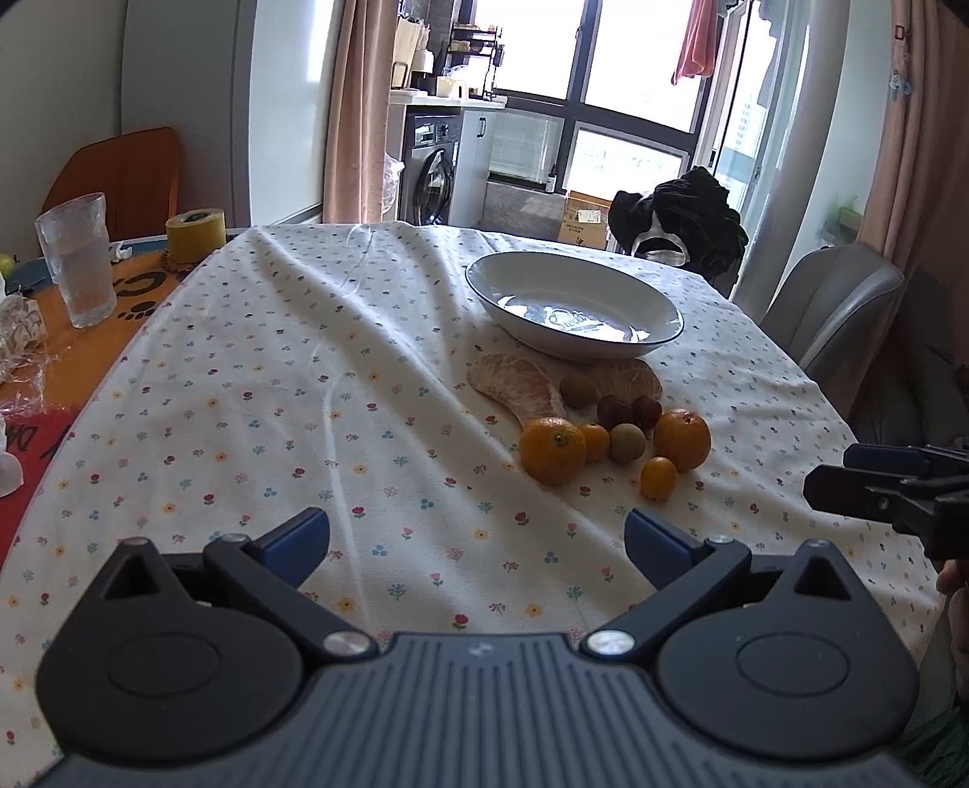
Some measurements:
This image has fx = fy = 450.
The real width of the large orange at (553, 444) is roughly 4 cm.
The vector from the large orange at (553, 444) to the white bowl at (570, 307) has a length of 23 cm.
Measured from the camera, the farther of the flowered cloth and the white bowl is the white bowl.
